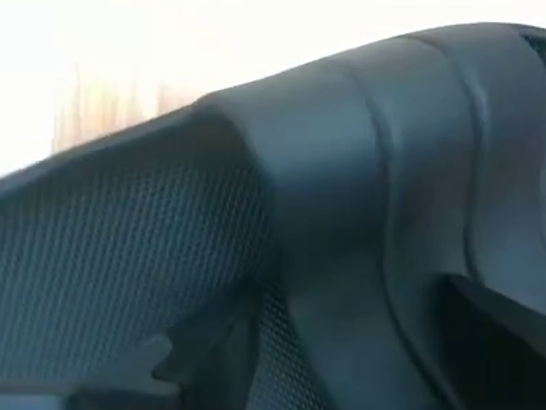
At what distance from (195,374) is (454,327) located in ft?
0.194

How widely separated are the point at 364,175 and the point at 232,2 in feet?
0.199

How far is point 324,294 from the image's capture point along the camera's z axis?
0.294ft

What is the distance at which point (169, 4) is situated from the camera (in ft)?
0.357

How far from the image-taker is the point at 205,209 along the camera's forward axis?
94 millimetres

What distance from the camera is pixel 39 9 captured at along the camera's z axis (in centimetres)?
10.3

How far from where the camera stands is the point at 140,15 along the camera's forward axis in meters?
0.108

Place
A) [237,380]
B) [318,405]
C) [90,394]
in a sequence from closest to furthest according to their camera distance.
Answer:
[90,394] < [237,380] < [318,405]

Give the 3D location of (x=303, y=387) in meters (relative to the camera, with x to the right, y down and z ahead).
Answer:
(0.007, 0.042, 0.103)

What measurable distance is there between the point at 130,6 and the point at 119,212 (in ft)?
0.165

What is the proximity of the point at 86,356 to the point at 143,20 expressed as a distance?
0.249ft

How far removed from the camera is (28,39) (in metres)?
0.104

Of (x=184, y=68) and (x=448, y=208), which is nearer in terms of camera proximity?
(x=448, y=208)

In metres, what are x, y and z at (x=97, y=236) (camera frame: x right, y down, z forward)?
(-0.034, 0.006, 0.090)

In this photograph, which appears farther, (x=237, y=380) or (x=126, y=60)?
(x=126, y=60)

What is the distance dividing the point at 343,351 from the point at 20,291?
0.213 ft

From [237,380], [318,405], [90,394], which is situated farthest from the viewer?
[318,405]

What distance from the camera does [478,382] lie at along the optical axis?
8.3cm

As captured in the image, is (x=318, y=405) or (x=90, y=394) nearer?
(x=90, y=394)

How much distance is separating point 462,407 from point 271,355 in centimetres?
4.3

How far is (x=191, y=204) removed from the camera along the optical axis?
93 mm

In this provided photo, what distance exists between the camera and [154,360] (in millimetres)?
65

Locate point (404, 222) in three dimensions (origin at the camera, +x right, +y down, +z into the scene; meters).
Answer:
(0.026, 0.003, 0.087)
